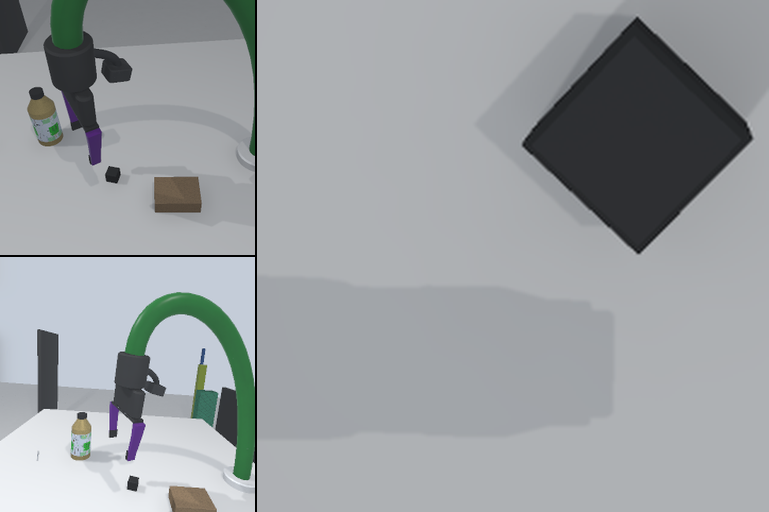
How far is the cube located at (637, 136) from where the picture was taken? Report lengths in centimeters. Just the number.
22

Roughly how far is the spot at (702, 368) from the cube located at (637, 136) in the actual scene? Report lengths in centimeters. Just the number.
5

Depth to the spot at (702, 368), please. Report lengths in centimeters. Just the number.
25

